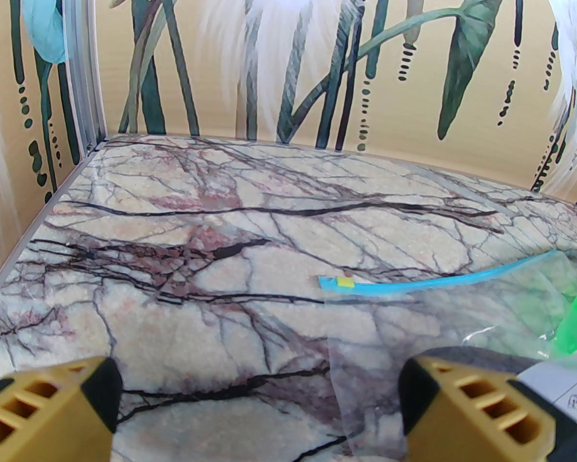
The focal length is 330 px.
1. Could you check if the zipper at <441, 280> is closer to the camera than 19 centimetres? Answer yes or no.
no
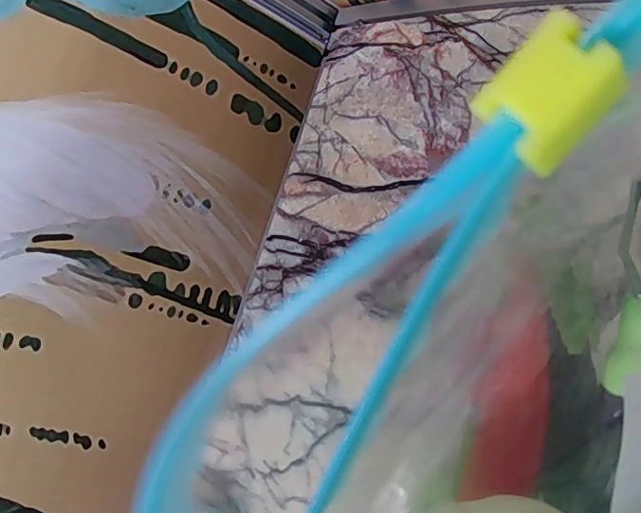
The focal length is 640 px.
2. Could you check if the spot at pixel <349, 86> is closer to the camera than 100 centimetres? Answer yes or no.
yes
